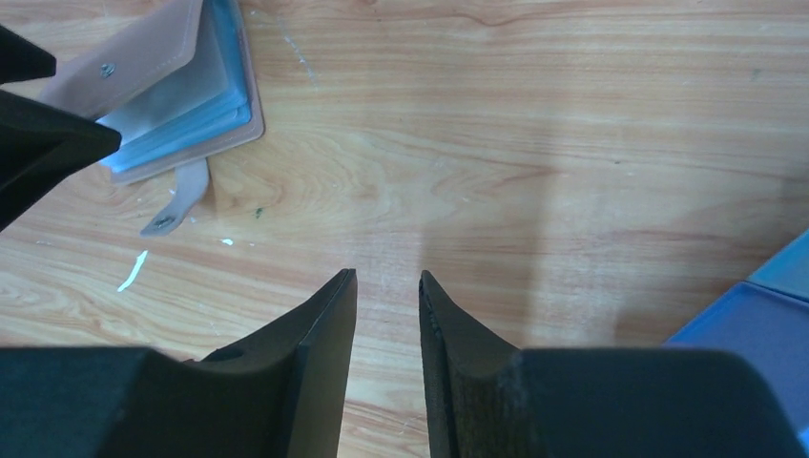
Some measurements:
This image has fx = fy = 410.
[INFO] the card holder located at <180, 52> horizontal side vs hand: left
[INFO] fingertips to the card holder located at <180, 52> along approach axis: 8.3 centimetres
